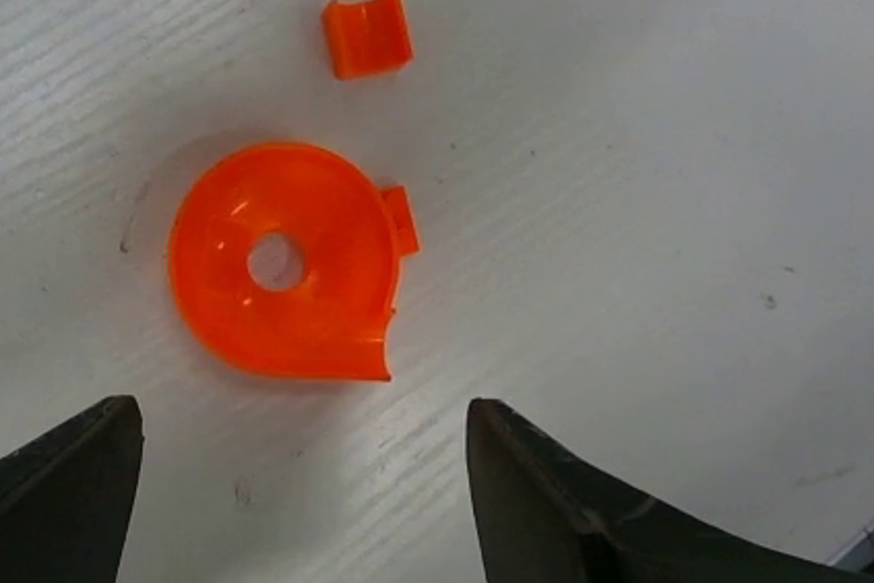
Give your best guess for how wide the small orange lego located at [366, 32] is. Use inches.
0.7 in
